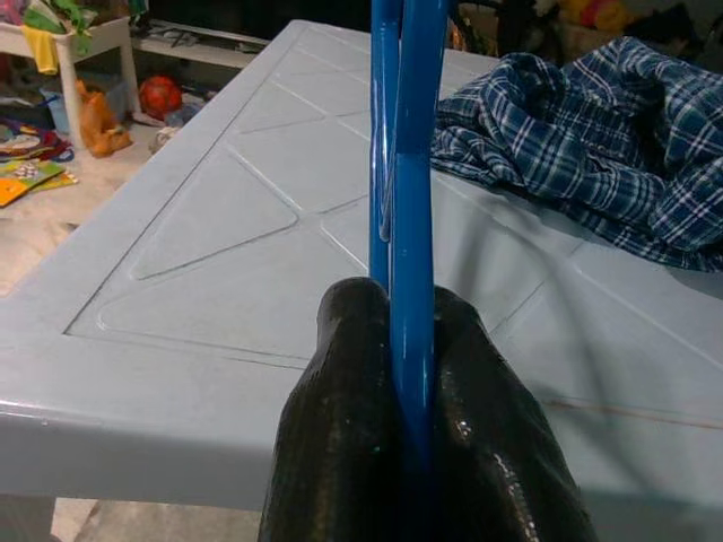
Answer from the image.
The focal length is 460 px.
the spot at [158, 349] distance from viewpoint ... 16 centimetres
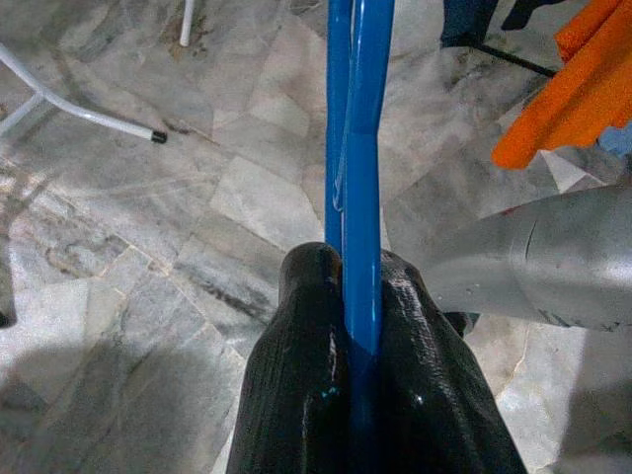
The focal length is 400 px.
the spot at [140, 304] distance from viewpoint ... 79 centimetres
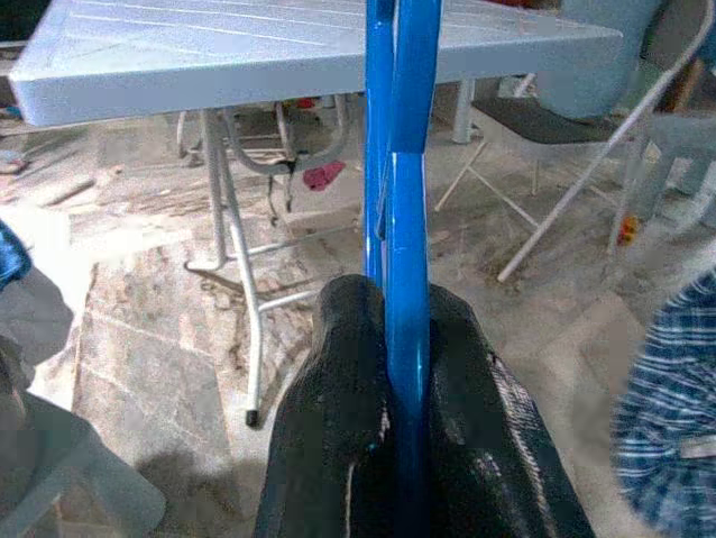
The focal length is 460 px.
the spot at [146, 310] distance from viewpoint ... 121 centimetres
